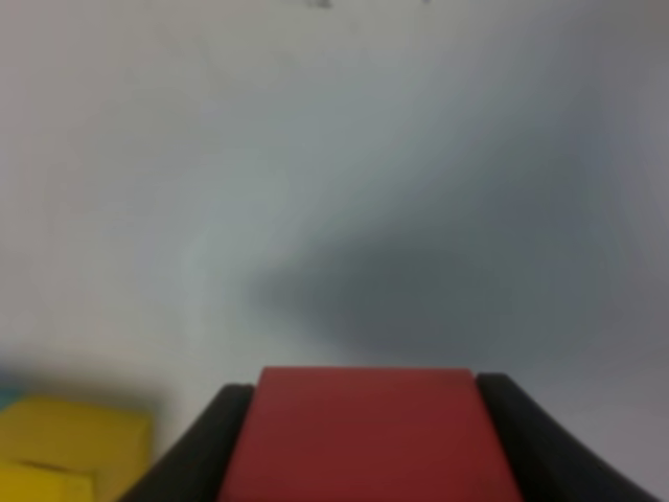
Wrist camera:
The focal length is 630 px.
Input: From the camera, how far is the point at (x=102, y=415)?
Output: About 195 millimetres
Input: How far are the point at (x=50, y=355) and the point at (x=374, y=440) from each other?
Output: About 137 millimetres
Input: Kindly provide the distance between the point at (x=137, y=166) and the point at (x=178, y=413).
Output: About 76 millimetres
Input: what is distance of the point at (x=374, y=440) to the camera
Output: About 97 millimetres
